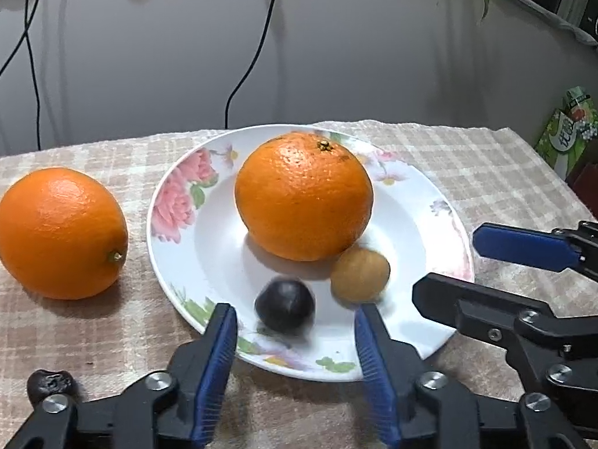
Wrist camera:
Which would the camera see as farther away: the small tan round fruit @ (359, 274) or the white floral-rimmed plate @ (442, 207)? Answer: the white floral-rimmed plate
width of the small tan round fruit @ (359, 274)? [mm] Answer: 28 mm
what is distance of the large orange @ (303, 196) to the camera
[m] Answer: 0.16 m
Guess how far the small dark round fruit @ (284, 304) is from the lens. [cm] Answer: 14 cm
